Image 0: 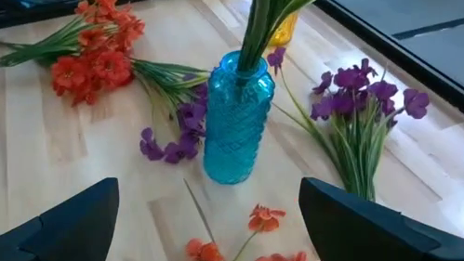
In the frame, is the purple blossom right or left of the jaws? Left.
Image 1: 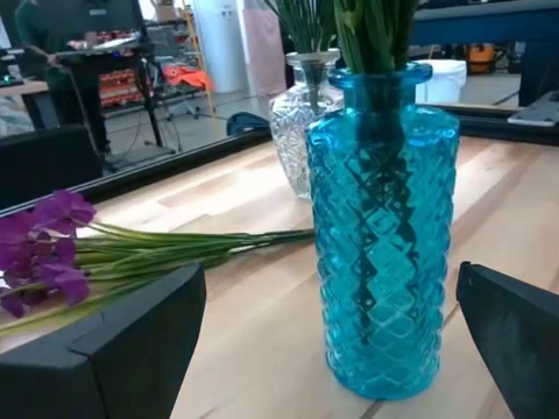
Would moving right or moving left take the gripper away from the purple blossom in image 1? Right.
